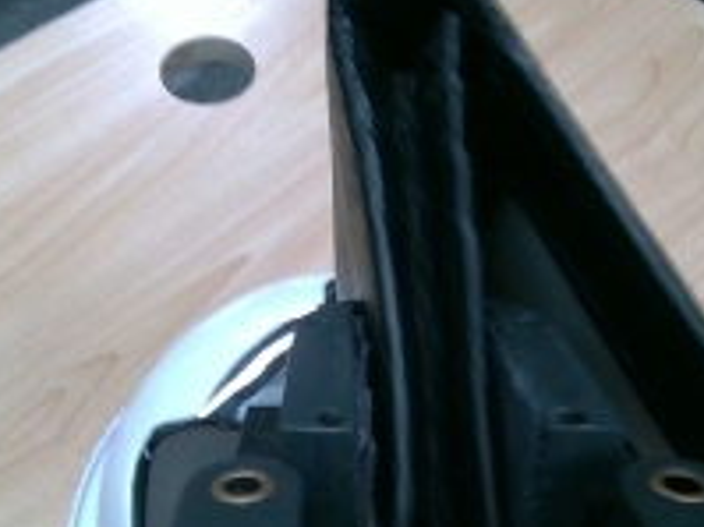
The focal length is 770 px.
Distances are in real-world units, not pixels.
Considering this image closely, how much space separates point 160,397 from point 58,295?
0.163m

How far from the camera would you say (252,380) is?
185 mm

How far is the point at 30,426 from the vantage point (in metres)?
0.296

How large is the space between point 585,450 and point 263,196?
30.0 centimetres

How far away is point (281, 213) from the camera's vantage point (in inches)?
14.12

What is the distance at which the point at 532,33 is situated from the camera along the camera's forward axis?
1.428 feet

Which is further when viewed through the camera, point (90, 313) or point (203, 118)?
point (203, 118)

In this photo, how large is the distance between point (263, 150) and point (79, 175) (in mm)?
88

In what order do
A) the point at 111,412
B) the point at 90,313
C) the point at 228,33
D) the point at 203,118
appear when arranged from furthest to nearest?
the point at 228,33 → the point at 203,118 → the point at 90,313 → the point at 111,412

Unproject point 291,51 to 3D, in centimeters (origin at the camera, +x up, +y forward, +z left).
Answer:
(11.2, 41.8, 3.2)

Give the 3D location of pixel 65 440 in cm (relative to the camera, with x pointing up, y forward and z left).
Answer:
(-6.9, 29.3, 11.2)

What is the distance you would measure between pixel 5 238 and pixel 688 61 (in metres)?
0.363

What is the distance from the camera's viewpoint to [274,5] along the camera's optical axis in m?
0.437

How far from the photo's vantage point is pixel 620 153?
39.0 cm

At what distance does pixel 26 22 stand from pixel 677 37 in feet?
3.737

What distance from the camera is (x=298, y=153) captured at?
1.245 ft

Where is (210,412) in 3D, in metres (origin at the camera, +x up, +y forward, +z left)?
(-0.036, 0.181, 0.034)

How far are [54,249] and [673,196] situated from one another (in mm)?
292

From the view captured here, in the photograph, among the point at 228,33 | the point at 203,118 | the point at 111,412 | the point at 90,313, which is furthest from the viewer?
the point at 228,33

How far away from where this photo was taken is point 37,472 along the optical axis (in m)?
0.286

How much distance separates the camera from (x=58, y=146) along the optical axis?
1.226 ft

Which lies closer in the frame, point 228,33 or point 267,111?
point 267,111
